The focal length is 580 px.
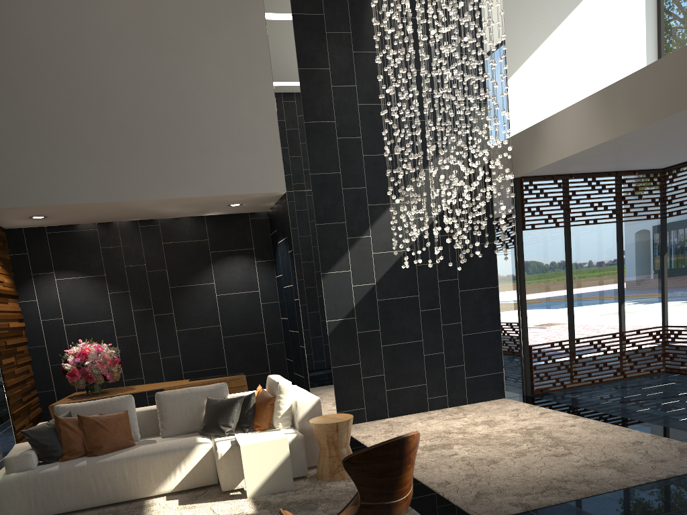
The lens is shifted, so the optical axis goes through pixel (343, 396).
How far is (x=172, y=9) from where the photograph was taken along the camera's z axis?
5.97 meters

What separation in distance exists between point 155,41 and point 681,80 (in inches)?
197

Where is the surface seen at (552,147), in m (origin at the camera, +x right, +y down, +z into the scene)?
(2.36, -2.81, 6.52)

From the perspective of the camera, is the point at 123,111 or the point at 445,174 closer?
the point at 123,111

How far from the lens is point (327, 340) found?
6.91 meters

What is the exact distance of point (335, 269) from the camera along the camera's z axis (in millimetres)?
6818

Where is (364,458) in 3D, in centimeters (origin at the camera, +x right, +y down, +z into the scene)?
(9, 28, 258)

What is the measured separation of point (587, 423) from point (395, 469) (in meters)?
4.07

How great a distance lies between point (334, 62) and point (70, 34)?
272cm

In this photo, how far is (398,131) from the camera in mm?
6066

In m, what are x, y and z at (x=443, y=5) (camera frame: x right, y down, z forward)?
(0.90, -3.51, 5.19)

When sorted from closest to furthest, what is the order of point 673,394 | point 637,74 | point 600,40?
point 637,74
point 673,394
point 600,40

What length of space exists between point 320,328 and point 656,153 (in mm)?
4397

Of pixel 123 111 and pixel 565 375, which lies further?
pixel 565 375

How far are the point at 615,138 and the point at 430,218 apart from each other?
2.16 m

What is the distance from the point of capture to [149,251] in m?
7.41

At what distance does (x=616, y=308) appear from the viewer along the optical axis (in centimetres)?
802

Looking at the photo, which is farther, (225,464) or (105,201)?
(105,201)

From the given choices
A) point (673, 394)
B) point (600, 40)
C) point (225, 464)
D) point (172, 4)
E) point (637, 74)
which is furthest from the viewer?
point (600, 40)

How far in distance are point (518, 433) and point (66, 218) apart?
5.63m

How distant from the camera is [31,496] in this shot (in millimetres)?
4771

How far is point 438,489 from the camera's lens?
4.54 m

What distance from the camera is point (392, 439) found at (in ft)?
8.48
